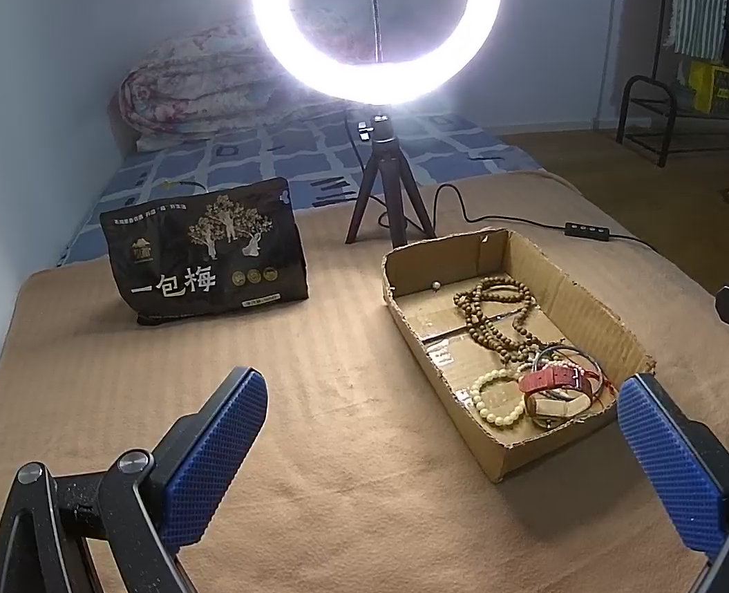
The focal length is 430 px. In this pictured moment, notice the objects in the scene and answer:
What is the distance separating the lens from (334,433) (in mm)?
362

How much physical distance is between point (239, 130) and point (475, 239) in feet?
2.939

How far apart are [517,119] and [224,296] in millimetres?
1838

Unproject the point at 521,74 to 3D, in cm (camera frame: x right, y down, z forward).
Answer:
(70.6, -103.5, 169.2)

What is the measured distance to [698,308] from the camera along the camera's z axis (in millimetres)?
418

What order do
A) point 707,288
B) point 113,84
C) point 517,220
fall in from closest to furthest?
point 517,220 < point 707,288 < point 113,84

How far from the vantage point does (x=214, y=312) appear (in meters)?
0.494

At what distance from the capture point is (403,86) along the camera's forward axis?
420 millimetres

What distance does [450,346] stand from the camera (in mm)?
423

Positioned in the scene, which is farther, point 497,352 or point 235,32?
point 235,32

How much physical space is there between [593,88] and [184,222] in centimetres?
217.7

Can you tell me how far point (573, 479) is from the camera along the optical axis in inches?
11.61

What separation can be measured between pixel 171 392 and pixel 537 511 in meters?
0.360

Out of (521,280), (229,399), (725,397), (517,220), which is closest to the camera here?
(229,399)

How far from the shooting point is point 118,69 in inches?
39.55

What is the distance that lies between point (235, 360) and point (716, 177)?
2.087 meters

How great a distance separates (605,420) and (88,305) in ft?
2.114

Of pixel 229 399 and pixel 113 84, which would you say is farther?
pixel 113 84

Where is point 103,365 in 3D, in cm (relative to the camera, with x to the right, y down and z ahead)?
(-31.6, 8.8, 43.6)

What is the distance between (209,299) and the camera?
0.484 m

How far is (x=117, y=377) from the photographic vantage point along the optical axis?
16.64 inches

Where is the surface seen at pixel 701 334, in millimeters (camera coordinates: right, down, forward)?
(389, 57, 385)

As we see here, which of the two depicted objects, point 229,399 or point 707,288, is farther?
point 707,288
